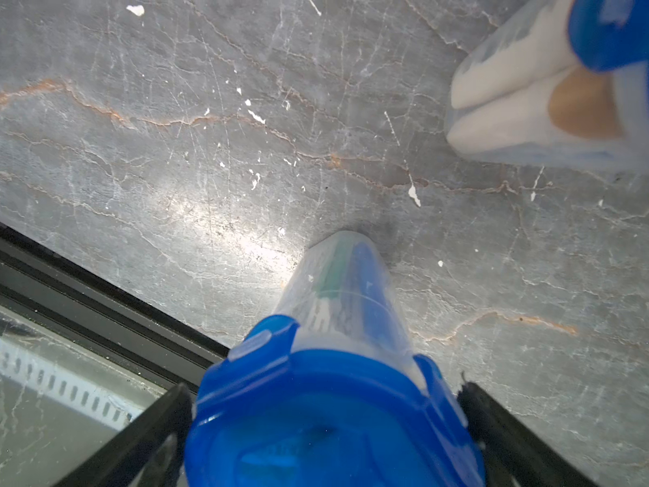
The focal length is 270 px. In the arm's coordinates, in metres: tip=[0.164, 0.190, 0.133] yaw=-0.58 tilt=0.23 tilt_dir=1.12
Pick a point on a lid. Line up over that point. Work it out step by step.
Lid: pixel (645, 22)
Spot straight below the gripper: (332, 270)
Offset right in the picture ≈ 0.063 m
Offset up in the picture ≈ 0.099 m
Picture right, in the arm's axes = (cos(yaw), sin(yaw)) = (cos(-0.58), sin(-0.58)) = (0.836, -0.548)
Picture up, in the arm's axes = (-sin(yaw), cos(yaw)) = (0.548, 0.836)
Move = offset right × picture right + offset up × picture up = 0.063 × (0.836, -0.548) + 0.099 × (0.548, 0.836) = (0.107, 0.048) m
New position = tip + move = (0.164, 0.190) + (0.107, 0.048) = (0.271, 0.238) m
Length of the move = √(0.107² + 0.048²) = 0.117 m
Lined up before the move (within 0.02 m)? 0.117 ≥ 0.02, so no
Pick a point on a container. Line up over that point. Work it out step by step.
Container: pixel (591, 85)
Spot straight below the gripper: (332, 270)
Offset right in the picture ≈ 0.068 m
Offset up in the picture ≈ 0.092 m
Picture right, in the arm's axes = (cos(yaw), sin(yaw)) = (cos(-0.58), sin(-0.58)) = (0.836, -0.548)
Picture up, in the arm's axes = (-sin(yaw), cos(yaw)) = (0.548, 0.836)
Move = offset right × picture right + offset up × picture up = 0.068 × (0.836, -0.548) + 0.092 × (0.548, 0.836) = (0.107, 0.040) m
New position = tip + move = (0.164, 0.190) + (0.107, 0.040) = (0.271, 0.230) m
Length of the move = √(0.107² + 0.040²) = 0.114 m
Lined up before the move (within 0.02 m)? 0.114 ≥ 0.02, so no
